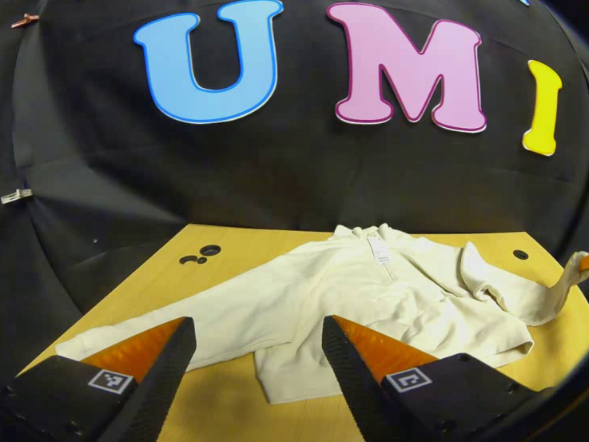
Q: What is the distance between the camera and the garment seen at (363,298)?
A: 0.421 m
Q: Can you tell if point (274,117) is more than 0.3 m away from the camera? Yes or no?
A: Yes
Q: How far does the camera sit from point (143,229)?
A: 0.664 m
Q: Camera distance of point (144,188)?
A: 0.606 m
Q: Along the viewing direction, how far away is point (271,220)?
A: 0.663 m
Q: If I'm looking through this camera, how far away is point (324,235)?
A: 0.658 m
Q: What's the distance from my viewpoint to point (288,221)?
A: 0.658 m
